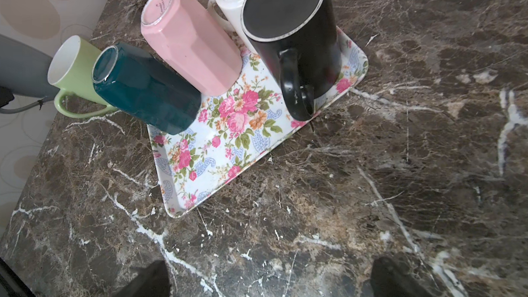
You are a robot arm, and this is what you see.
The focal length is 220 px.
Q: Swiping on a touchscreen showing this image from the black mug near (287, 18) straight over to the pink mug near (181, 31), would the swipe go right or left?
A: left
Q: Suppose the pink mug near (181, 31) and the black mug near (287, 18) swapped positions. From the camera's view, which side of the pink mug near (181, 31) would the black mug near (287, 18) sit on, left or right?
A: left
